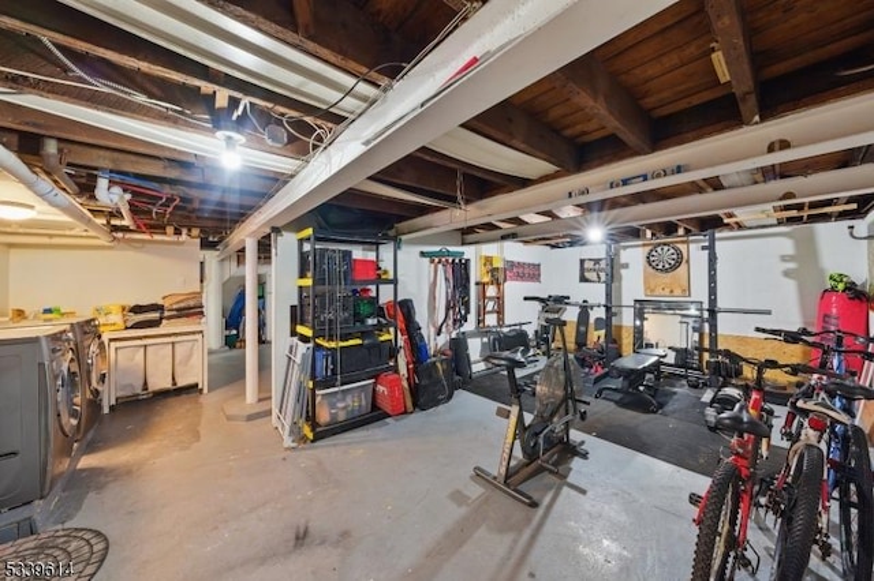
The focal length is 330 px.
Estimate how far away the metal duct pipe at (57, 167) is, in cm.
180.1
